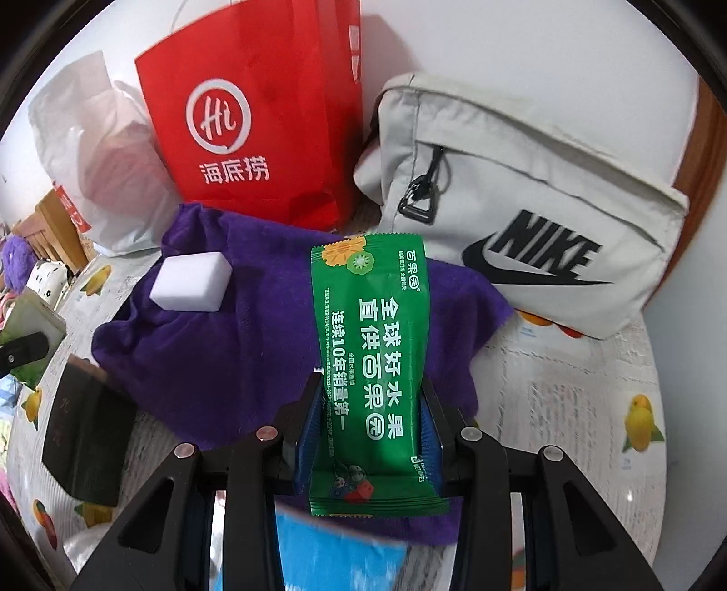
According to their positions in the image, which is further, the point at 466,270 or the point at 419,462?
the point at 466,270

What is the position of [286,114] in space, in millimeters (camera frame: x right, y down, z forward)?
(-73, -169, 193)

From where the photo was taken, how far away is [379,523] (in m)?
0.12

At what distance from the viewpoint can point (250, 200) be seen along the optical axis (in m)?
0.27

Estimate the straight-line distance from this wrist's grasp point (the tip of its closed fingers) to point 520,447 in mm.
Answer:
137

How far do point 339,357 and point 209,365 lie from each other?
6.45 inches

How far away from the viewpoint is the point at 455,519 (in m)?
0.12

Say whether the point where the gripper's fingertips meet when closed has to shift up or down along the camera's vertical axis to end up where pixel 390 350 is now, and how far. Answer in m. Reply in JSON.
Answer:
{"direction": "up", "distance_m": 0.021}

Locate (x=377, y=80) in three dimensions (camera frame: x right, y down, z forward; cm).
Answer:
(0.9, -26.3, 24.2)

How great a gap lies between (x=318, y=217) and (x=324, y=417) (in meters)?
0.23

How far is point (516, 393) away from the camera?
19.7cm

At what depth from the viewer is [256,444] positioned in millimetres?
71

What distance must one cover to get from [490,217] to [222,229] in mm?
281

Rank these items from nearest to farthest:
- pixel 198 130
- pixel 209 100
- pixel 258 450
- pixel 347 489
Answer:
pixel 258 450 → pixel 347 489 → pixel 209 100 → pixel 198 130

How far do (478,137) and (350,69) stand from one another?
154 mm

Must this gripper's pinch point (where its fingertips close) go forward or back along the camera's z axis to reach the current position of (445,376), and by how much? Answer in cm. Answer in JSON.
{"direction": "forward", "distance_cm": 5.7}

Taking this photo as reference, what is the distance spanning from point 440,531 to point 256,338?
0.662 ft

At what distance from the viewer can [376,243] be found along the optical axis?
123mm

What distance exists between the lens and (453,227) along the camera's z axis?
20.9 centimetres

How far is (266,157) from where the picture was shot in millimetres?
230

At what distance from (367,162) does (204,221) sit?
201mm

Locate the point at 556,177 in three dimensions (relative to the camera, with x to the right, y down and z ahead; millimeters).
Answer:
(144, -102, 163)

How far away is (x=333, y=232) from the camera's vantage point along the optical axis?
1.002 ft

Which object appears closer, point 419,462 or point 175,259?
point 419,462

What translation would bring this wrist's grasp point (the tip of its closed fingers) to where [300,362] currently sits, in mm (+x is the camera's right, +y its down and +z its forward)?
(-56, 5, 85)

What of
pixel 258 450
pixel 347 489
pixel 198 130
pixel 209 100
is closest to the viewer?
pixel 258 450

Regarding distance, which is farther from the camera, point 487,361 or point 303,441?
point 487,361
